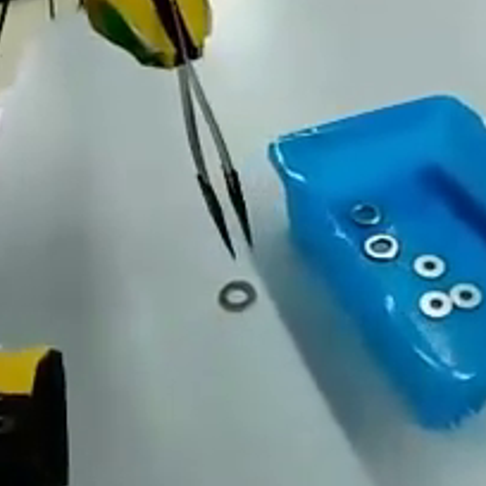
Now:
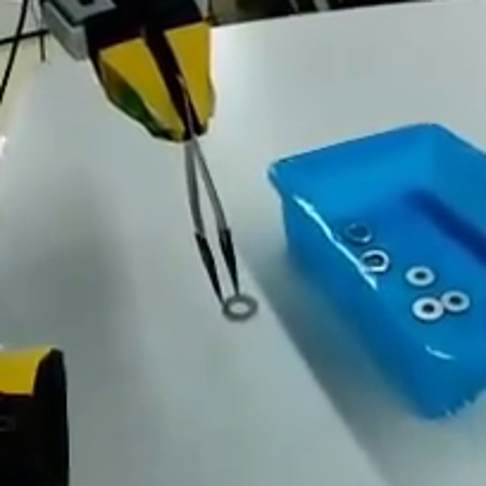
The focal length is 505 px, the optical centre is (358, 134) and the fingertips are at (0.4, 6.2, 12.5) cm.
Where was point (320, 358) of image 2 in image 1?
[320, 356]
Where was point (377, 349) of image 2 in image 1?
[381, 348]
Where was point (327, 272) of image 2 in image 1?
[331, 259]
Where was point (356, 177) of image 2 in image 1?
[365, 152]
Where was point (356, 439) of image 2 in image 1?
[356, 448]
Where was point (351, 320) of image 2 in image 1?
[354, 313]
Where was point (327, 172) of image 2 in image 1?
[334, 147]
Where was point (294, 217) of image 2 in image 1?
[297, 197]
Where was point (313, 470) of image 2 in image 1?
[309, 479]
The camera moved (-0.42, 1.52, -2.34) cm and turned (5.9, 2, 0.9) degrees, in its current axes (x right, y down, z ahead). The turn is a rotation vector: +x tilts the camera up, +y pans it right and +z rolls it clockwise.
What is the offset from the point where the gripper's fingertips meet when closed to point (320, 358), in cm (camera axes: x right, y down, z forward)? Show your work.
In image 1: (320, 356)
Lens distortion: large, but it mostly cancels out here
Corrected for the turn = (320, 356) rotated by (-5.9, -2, -0.9) degrees = (304, 423)
Shift in y = 423 - 358 = 65 px
Pixels from centre = 423 - 134 = 289 px
Depth = (focal length · move down - pixels from centre · move ahead) / shift = (505 · 1.52 - 289 · (-2.34)) / 65 = (767.6 - (-676.26)) / 65 = 1443.86 / 65 = 22.2 cm
Right of the camera ≈ -1.8 cm
Down from the camera ≈ 10.6 cm
Offset = (right, down, depth) - fingertips = (-1.8, 10.6, 22.2) - (0.4, 6.2, 12.5) = (-2.2, 4.4, 9.7) cm
Is that point where the fingertips would close? no
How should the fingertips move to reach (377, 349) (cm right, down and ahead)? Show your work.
In image 1: (381, 348)
Lens distortion: large, but it mostly cancels out here
Corrected for the turn = (381, 348) rotated by (-5.9, -2, -0.9) degrees = (368, 412)
Shift in y = 412 - 349 = 63 px
Pixels from centre = 412 - 134 = 278 px
Depth = (focal length · move down - pixels from centre · move ahead) / shift = (505 · 1.52 - 278 · (-2.34)) / 63 = (767.6 - (-650.52)) / 63 = 1418.12 / 63 = 22.5 cm
Right of the camera ≈ 0.9 cm
Down from the camera ≈ 10.2 cm
Offset = (right, down, depth) - fingertips = (0.9, 10.2, 22.5) - (0.4, 6.2, 12.5) = (0.5, 4.0, 10.0) cm
Is that point where the fingertips would close? no
